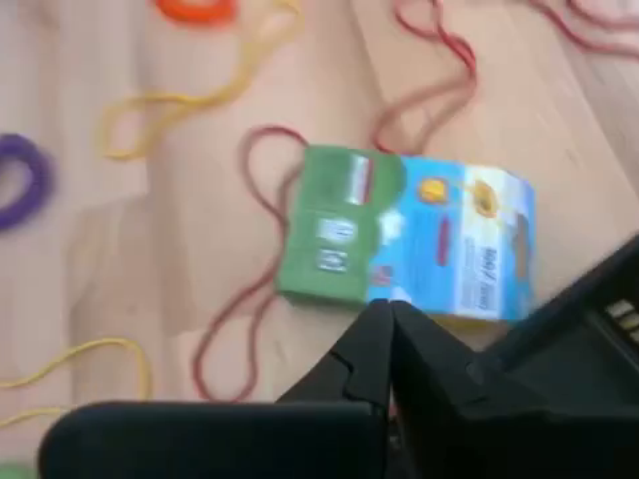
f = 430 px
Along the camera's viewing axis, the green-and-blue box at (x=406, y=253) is 18.4 cm out.
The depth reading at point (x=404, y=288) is 17.9 cm.
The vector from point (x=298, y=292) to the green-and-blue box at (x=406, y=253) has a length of 4.9 cm.
